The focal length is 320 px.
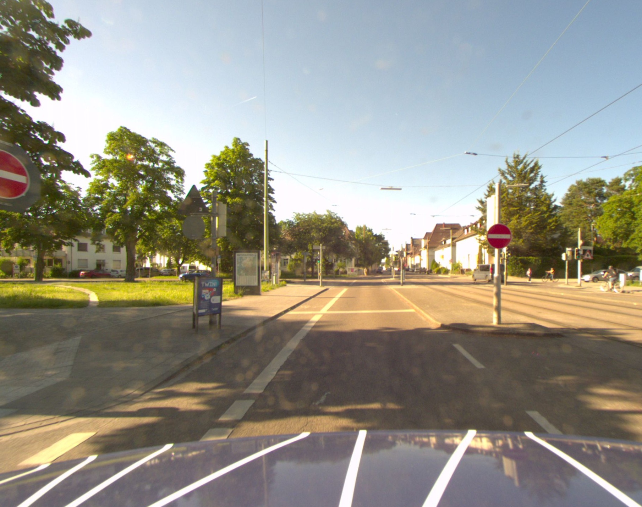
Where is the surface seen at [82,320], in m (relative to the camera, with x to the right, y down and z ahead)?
(-6.67, 1.94, 10.16)

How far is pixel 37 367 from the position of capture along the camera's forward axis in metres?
6.10

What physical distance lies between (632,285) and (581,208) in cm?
4315

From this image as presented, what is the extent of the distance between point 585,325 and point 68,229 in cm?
4445

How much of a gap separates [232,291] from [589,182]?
70817 millimetres

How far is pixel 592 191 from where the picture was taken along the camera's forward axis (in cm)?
5482

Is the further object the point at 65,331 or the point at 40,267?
the point at 40,267

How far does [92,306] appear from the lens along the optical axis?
14.3 meters

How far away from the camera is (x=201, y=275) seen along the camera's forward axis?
4251 centimetres

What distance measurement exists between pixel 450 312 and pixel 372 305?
4107 mm

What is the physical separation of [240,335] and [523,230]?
144 ft

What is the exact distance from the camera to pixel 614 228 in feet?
79.4

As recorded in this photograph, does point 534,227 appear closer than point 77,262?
Yes

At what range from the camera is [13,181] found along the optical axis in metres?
4.78

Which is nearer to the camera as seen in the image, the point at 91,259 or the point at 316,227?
the point at 316,227

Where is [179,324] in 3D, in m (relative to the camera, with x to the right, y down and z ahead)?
(-3.83, 2.00, 9.56)

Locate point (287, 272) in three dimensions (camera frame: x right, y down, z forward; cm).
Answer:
(-556, 355, 6044)

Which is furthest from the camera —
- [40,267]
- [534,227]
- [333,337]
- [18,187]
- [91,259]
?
[91,259]

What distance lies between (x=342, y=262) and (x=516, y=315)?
169ft

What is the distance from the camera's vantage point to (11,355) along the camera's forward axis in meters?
6.89

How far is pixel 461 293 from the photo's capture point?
18.0m

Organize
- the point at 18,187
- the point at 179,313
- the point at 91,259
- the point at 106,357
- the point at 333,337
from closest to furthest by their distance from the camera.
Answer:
the point at 18,187, the point at 106,357, the point at 333,337, the point at 179,313, the point at 91,259

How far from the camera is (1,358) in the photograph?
667 cm
